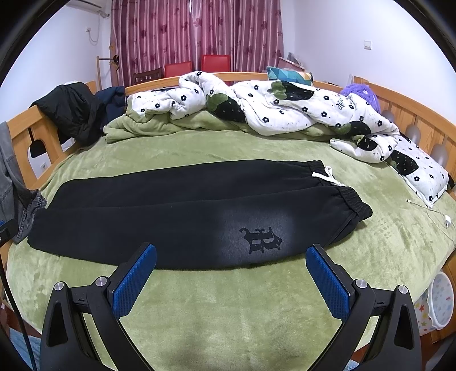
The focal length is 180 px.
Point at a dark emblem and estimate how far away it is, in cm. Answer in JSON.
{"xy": [261, 238], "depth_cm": 30.0}
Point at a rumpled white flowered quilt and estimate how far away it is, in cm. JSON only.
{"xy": [285, 108], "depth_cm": 66.6}
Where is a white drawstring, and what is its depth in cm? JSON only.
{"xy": [328, 178], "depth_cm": 41.4}
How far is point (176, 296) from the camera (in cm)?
23.1
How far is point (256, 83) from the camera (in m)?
0.729
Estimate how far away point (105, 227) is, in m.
0.307
